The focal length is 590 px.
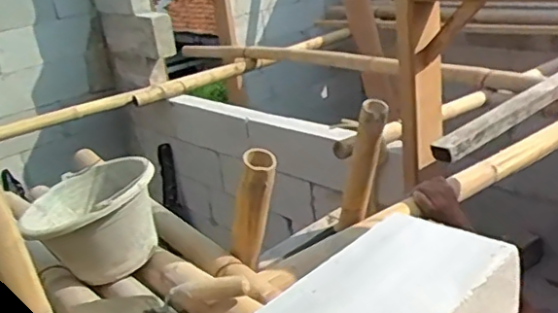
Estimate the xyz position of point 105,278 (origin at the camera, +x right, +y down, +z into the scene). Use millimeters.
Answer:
(-307, 215, 1046)

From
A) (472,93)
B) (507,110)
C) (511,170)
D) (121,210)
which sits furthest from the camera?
(472,93)

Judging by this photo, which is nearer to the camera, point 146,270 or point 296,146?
point 146,270

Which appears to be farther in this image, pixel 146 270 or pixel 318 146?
pixel 318 146

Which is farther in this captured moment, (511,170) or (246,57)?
(246,57)

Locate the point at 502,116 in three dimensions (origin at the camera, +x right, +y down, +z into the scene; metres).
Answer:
(0.620, -0.112, 1.647)

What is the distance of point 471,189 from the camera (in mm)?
1403

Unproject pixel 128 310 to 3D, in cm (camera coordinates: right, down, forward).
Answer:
(-23.5, 24.1, 92.8)

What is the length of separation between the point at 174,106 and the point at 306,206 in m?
0.813

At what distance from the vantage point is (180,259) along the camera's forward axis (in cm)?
106.3

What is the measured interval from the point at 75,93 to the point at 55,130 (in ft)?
0.843

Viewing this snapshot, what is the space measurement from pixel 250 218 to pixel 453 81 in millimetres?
1293

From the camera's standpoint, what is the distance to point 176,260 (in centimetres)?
105.2

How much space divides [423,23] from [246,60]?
1362 mm

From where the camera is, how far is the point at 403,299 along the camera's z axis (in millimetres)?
704

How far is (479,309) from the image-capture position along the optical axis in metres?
0.704

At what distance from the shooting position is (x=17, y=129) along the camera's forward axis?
7.491 feet

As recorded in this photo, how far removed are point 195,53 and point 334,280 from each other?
218.9cm

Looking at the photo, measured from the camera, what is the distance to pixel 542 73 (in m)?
2.186

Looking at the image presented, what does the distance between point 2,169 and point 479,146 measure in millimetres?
2108

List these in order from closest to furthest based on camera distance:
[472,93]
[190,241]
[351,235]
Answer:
[190,241], [351,235], [472,93]

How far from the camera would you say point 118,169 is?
116.6cm

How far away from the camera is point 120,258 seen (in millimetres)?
1030
